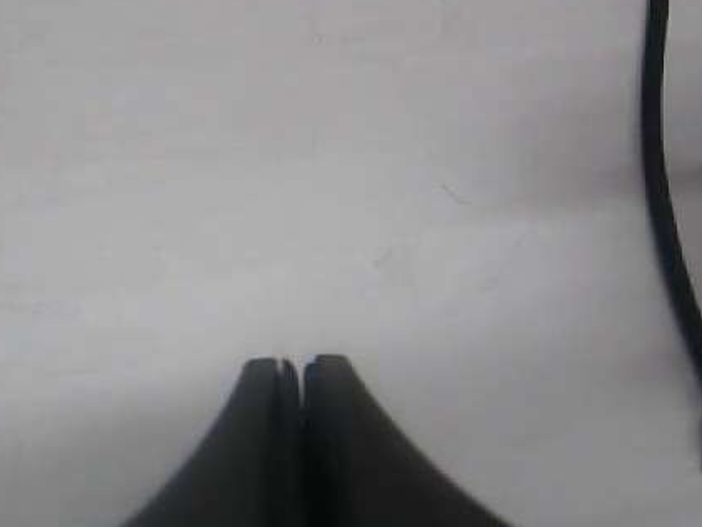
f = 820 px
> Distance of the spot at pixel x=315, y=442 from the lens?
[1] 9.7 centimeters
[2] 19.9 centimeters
[1]
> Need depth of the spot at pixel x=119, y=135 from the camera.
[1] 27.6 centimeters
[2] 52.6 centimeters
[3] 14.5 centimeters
[1]
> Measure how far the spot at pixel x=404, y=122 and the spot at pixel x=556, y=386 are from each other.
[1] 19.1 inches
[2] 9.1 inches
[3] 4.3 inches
[3]
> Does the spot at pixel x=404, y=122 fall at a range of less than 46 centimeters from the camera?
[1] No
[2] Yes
[2]
